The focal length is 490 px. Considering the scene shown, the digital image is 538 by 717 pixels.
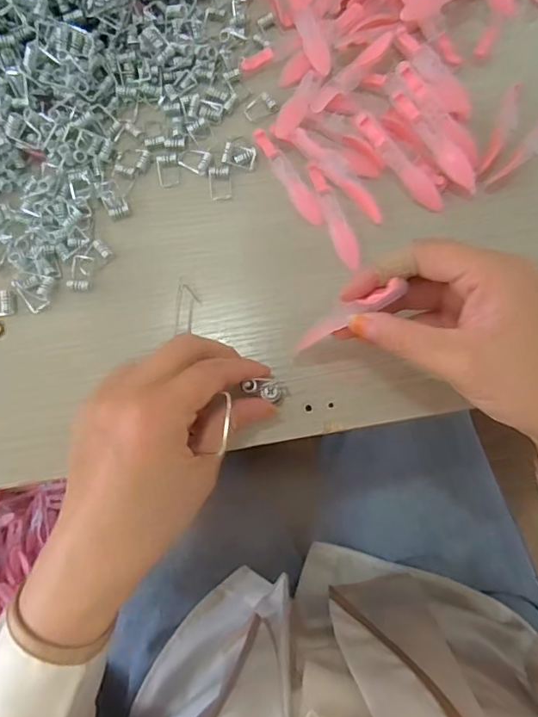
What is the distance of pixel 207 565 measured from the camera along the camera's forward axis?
47.4cm

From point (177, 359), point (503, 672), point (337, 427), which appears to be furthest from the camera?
point (503, 672)

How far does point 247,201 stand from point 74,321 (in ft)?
0.44

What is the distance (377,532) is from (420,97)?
359mm

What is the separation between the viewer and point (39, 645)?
23.2 cm

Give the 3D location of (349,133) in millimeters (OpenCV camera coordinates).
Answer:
(53, -148, 313)

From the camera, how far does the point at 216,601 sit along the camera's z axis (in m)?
0.44

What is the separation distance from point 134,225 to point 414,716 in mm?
302

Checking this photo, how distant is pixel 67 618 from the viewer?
9.05 inches

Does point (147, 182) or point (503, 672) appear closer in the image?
point (147, 182)

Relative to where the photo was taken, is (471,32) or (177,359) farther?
(471,32)

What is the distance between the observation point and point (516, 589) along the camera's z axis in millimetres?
437

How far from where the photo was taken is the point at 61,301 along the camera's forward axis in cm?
31.1

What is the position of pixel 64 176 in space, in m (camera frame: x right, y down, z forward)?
(-0.133, -0.118, 0.315)

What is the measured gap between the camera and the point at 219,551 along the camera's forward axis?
1.593ft

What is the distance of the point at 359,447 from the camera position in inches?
19.71

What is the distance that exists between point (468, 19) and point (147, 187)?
25.9 centimetres

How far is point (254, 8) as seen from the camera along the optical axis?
1.137ft

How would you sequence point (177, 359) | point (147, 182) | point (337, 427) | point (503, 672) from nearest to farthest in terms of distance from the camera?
1. point (177, 359)
2. point (337, 427)
3. point (147, 182)
4. point (503, 672)

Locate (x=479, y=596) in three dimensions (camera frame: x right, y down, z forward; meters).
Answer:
(0.177, 0.199, 0.429)

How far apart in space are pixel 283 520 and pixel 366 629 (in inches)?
8.62

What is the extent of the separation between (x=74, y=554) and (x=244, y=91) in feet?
0.99
